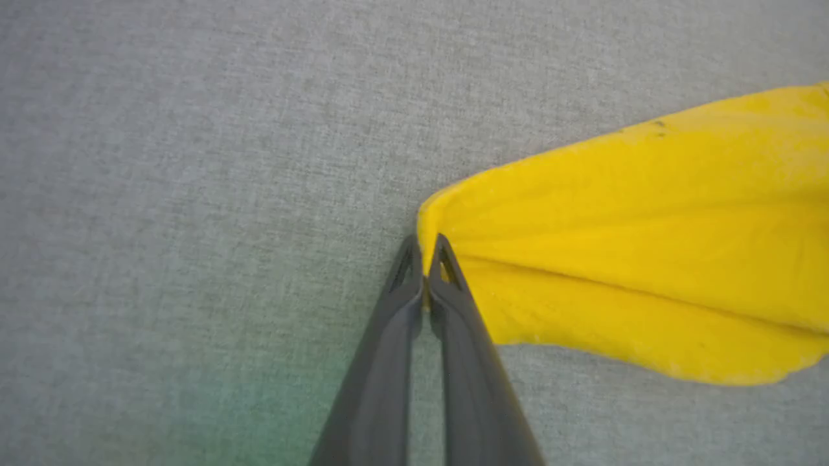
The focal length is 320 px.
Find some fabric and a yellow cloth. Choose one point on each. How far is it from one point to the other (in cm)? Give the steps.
Fabric: pixel (237, 133), depth: about 10.3 cm
Yellow cloth: pixel (640, 240), depth: about 11.0 cm
Gap in the image plane: about 14.3 cm
Depth gap = 11.0 - 10.3 = 0.7 cm
Distance = sqrt(gap in the image plane^2 + depth gap^2) = sqrt(14.3^2 + 0.7^2) = 14.3 cm
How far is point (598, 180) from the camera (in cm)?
11.0
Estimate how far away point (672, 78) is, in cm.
13.1
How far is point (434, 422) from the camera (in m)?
0.09
